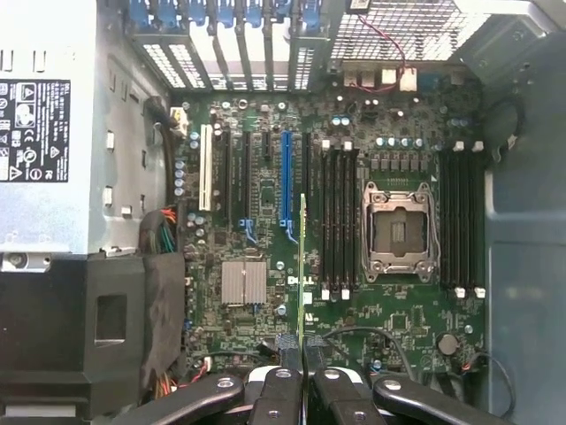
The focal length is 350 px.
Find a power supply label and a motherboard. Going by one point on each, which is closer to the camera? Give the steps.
Power supply label: at (34, 105), depth: about 21.2 cm
Motherboard: at (386, 166), depth: about 35.6 cm
Comparison: 21.2 < 35.6
Closer: power supply label
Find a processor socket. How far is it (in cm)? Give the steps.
Location: (400, 234)
Opposite edges: (400, 191), (400, 273)
Size in pixels = 273 - 191 = 82 px
Real size: about 8.3 cm
Distance from the camera = focal length * real size / size in pixels = 350 * 8.3 / 82 = 35.4 cm
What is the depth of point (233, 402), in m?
0.094
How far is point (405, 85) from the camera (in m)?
0.334
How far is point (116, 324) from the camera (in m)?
0.223
